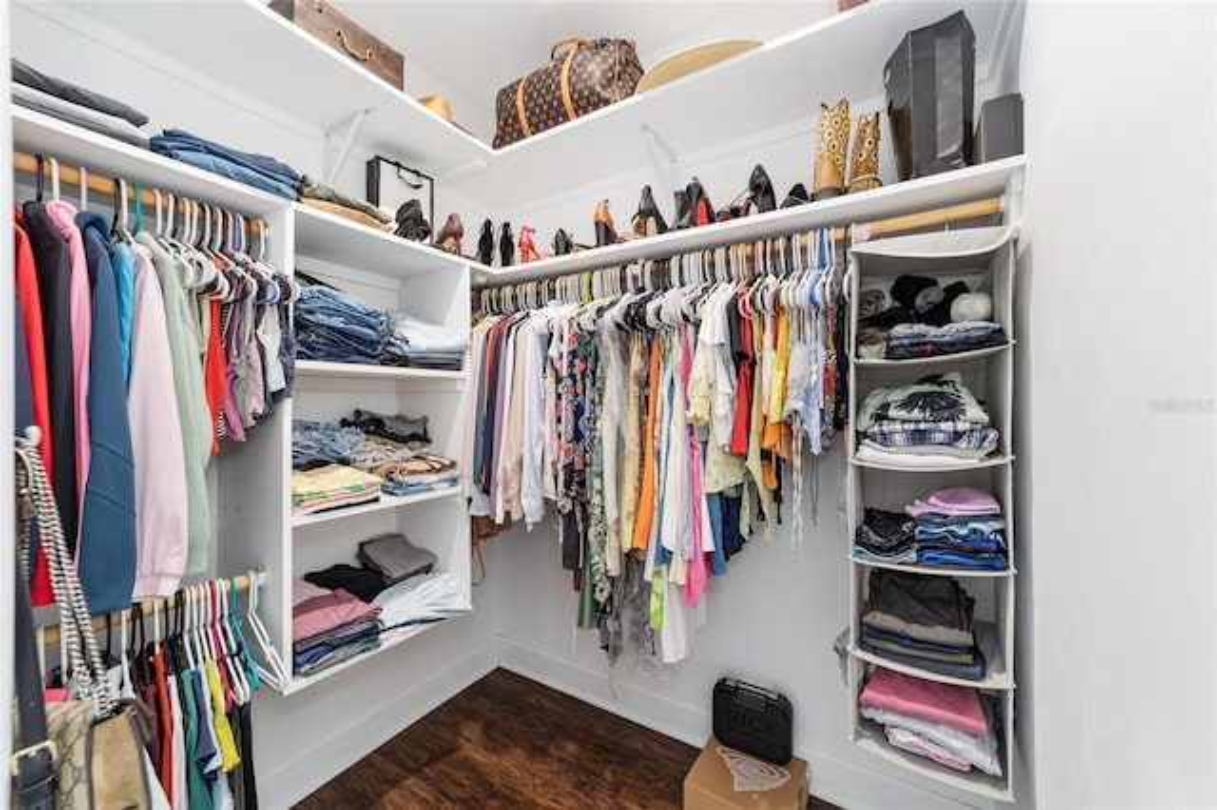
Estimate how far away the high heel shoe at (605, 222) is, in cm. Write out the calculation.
Edge pixels: (602, 199), (607, 245)
True size across the line of sight ≈ 16.5 cm
Size in pixels = √((607 − 602)² + (245 − 199)²) = 46 px
Focal length ≈ 470 px
Distance from the camera = focal length × true size / size in pixels = 470 × 16.5 / 46 = 168.6 cm
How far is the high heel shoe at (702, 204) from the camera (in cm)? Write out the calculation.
Edge pixels: (696, 176), (703, 225)
True size across the line of sight ≈ 15.2 cm
Size in pixels = √((703 − 696)² + (225 − 176)²) = 49 px
Distance from the camera = focal length × true size / size in pixels = 470 × 15.2 / 49 = 145.8 cm
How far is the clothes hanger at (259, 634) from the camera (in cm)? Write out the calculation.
Edge pixels: (252, 570), (277, 691)
True size across the line of sight ≈ 32.0 cm
Size in pixels = √((277 − 252)² + (691 − 570)²) = 124 px
Distance from the camera = focal length × true size / size in pixels = 470 × 32.0 / 124 = 121.3 cm
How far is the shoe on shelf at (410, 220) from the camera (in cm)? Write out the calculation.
Edge pixels: (413, 199), (413, 240)
True size across the line of sight ≈ 14.5 cm
Size in pixels = 240 − 199 = 41 px
Distance from the camera = focal length × true size / size in pixels = 470 × 14.5 / 41 = 166.2 cm
